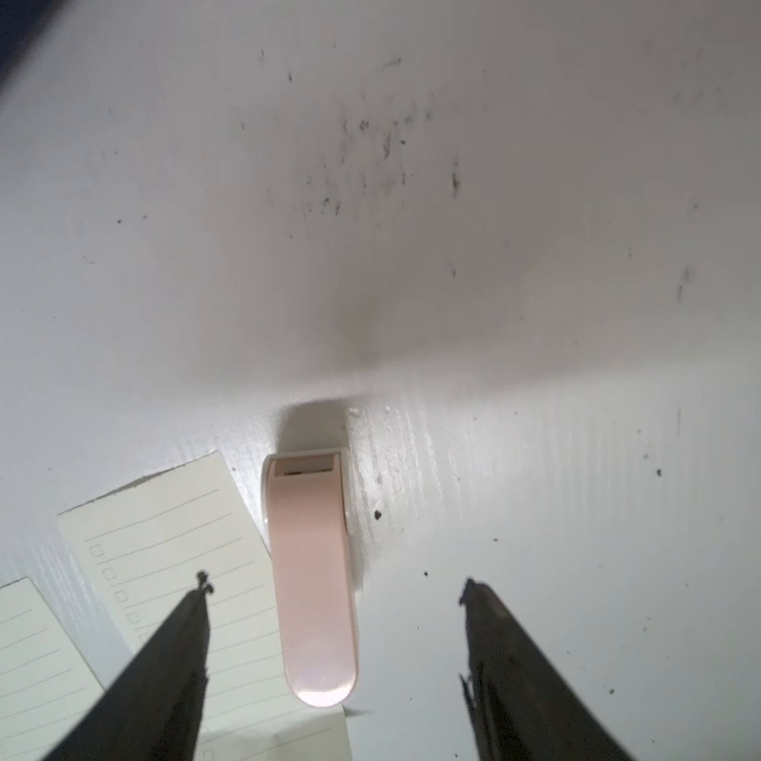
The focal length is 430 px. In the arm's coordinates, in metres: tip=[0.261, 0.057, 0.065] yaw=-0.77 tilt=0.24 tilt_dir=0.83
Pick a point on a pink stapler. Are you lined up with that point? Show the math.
Pink stapler: pixel (312, 579)
Going straight down, the gripper lands at: (333, 534)
Offset right in the picture: about -0.006 m
Offset up in the picture: about -0.014 m
Picture right, in the arm's axes = (cos(yaw), sin(yaw)) = (cos(-0.77), sin(-0.77)) = (0.718, -0.696)
Picture up, in the arm's axes = (-sin(yaw), cos(yaw)) = (0.696, 0.718)
Move = offset right * picture right + offset up * picture up = -0.006 * (0.718, -0.696) + (-0.014) * (0.696, 0.718) = (-0.014, -0.006) m
Goal = tip + move = (0.261, 0.057) + (-0.014, -0.006) = (0.247, 0.051) m
Length of the move = sqrt((-0.014)^2 + (-0.006)^2) = 0.015 m
Lined up (within 0.02 m)? 0.015 < 0.02, so yes
